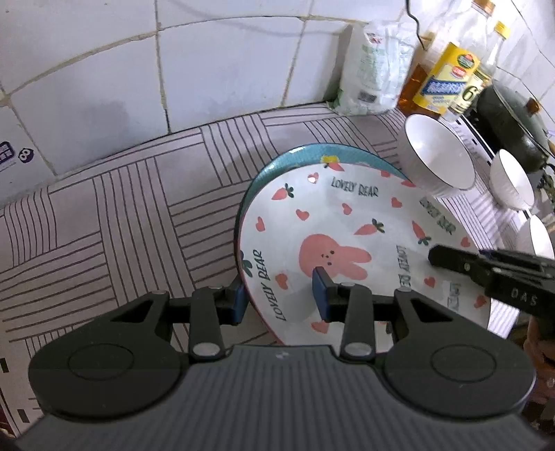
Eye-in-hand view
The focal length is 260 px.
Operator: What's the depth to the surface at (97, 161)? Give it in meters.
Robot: 0.237 m
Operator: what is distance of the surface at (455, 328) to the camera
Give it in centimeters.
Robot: 6.2 cm
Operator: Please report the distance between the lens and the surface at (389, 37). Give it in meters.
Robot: 0.231 m
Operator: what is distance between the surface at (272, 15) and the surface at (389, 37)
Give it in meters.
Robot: 0.150 m
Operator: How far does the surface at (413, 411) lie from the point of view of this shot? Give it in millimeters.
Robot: 38 mm
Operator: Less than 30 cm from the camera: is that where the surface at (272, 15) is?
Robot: yes
